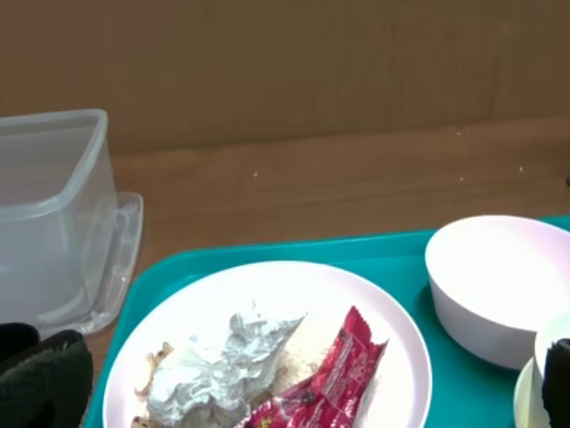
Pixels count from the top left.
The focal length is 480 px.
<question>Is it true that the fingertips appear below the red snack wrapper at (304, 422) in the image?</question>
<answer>No.</answer>
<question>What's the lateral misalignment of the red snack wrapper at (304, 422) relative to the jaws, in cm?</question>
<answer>That's 0.7 cm left.</answer>
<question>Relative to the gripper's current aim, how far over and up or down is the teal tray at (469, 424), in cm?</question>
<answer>About 8.4 cm right and 16.1 cm down.</answer>
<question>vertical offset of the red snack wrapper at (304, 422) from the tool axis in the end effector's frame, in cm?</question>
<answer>Around 12.5 cm down, I think.</answer>
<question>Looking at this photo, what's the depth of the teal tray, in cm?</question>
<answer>It's roughly 26.3 cm from the lens.</answer>
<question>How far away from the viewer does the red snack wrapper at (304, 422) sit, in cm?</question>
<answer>About 22.4 cm from the camera.</answer>
